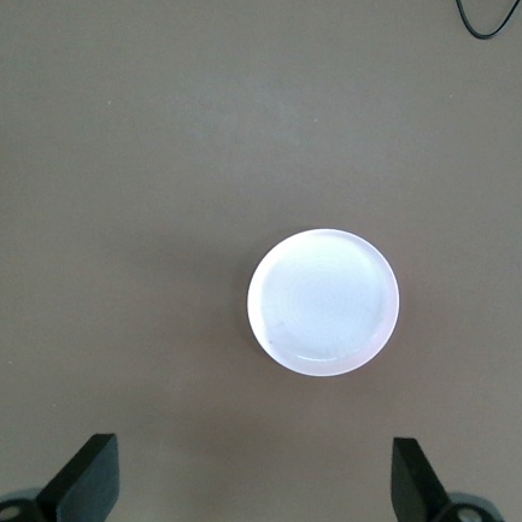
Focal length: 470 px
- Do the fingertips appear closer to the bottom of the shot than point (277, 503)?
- No.
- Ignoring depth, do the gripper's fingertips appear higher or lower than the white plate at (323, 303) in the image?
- In the image, the gripper's fingertips appear lower than the white plate at (323, 303).
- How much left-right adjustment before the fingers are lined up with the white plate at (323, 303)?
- Looks like 0.057 metres right.
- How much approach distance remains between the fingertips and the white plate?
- About 0.421 metres.
